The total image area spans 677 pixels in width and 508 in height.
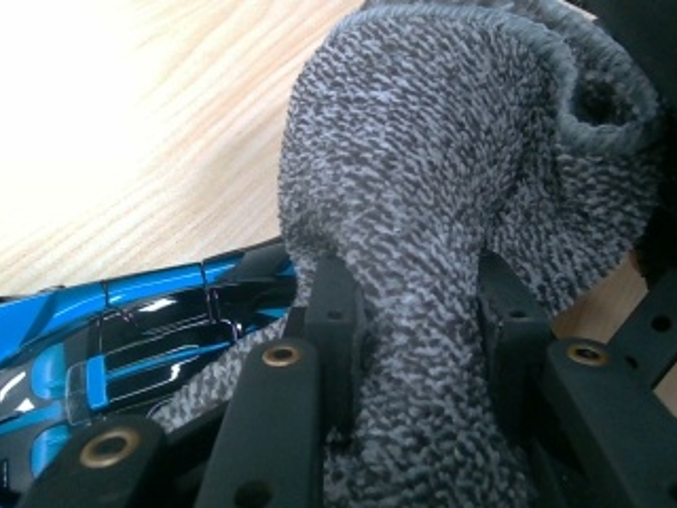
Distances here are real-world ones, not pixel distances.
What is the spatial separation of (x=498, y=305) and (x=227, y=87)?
17.2cm

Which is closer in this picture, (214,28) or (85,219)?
(85,219)

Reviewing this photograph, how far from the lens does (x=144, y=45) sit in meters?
0.214

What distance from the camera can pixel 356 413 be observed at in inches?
2.88

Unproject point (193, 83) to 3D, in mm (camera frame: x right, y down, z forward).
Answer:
(-63, -75, 204)

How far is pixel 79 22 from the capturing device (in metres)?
0.217

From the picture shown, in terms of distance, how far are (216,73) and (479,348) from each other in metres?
0.183

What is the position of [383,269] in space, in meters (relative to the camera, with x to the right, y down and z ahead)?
(0.008, 0.003, 0.081)

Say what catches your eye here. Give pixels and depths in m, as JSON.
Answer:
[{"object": "grey speckled cloth", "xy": [453, 180], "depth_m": 0.088}]

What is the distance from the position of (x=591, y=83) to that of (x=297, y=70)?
0.152 meters

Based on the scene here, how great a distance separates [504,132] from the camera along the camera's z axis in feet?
0.309

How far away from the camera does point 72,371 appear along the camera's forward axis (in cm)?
10.9

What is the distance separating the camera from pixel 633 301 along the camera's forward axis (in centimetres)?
16.8

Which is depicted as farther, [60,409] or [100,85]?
[100,85]

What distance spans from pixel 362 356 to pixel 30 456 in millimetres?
79

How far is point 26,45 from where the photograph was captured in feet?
0.674

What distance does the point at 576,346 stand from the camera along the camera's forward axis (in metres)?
0.067

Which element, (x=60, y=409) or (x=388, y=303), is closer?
(x=388, y=303)
